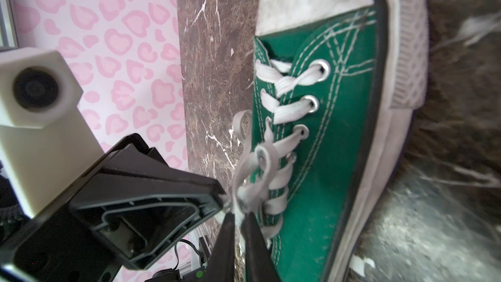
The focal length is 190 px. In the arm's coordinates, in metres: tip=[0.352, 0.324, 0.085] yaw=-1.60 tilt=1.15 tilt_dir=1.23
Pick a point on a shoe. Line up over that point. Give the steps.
Shoe: at (340, 54)
Where the gripper would land: (272, 210)
Offset right in the image ≈ 0.020 m
Offset up in the image ≈ 0.076 m
Image right, in the arm's axes = (cos(yaw), sin(yaw)) = (cos(-1.60), sin(-1.60)) = (-0.029, -1.000)
Image up, in the arm's axes = (-sin(yaw), cos(yaw)) = (1.000, -0.029)
Move = offset right · image right + offset up · image up = 0.020 · (-0.029, -1.000) + 0.076 · (1.000, -0.029) = (0.075, -0.022) m
Goal = tip + move = (0.352, 0.324) + (0.075, -0.022) = (0.427, 0.302) m
Distance to move = √(0.075² + (-0.022)²) = 0.078 m
Lined up before the move (within 0.02 m)? 0.078 ≥ 0.02, so no
